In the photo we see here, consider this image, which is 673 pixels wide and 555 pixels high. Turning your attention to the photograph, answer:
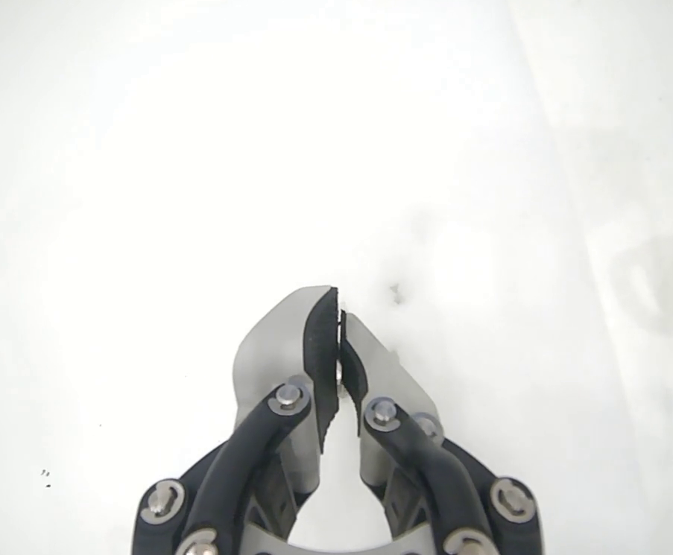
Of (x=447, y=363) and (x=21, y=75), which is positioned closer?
(x=447, y=363)

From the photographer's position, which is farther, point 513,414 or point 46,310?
point 46,310

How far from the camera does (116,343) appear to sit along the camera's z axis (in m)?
0.19

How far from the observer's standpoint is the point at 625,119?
0.460 ft

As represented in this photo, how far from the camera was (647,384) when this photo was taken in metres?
0.13

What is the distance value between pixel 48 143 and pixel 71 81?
0.120 feet

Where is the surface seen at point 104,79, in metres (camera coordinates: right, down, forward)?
(-0.124, -0.106, 0.200)

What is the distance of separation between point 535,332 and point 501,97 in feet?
0.32

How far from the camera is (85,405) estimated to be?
0.19 meters

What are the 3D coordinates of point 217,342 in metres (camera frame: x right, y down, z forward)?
(-0.059, 0.032, 0.175)

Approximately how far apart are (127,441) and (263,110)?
185 millimetres

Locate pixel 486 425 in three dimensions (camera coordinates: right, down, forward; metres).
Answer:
(0.064, 0.063, 0.143)

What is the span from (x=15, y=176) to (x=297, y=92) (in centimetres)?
17.8

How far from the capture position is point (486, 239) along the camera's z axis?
0.15 meters

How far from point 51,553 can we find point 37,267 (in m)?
0.18

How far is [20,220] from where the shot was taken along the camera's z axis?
20.9cm

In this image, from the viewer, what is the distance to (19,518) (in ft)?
0.66

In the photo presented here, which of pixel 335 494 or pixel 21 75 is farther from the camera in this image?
pixel 21 75

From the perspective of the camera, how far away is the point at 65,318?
0.20 meters

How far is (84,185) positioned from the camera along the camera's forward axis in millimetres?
199
